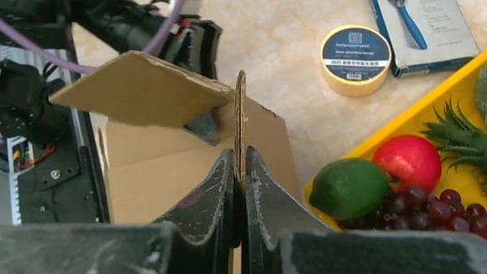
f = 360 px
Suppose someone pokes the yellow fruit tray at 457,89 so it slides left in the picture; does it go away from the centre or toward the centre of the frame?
toward the centre
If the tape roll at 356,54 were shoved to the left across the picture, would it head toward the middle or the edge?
the middle
